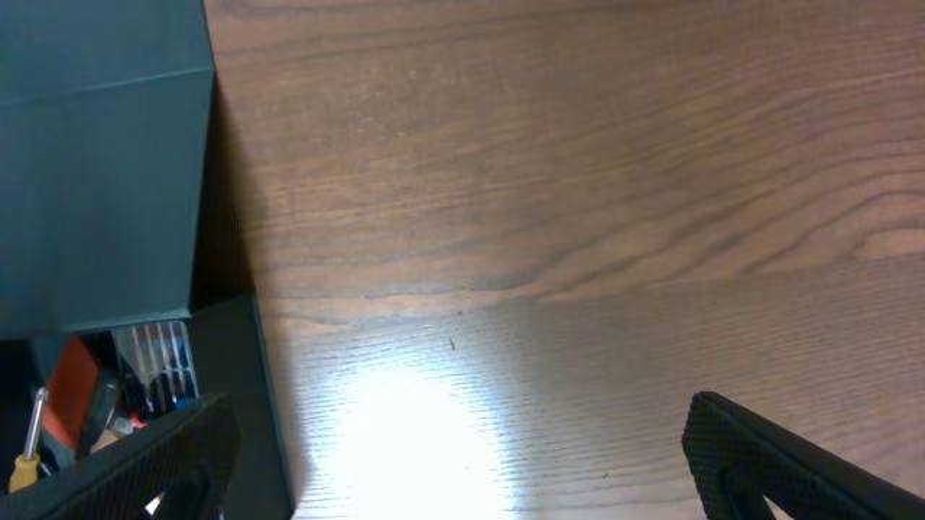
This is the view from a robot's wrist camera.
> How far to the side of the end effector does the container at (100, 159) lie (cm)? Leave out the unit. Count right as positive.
-24.6
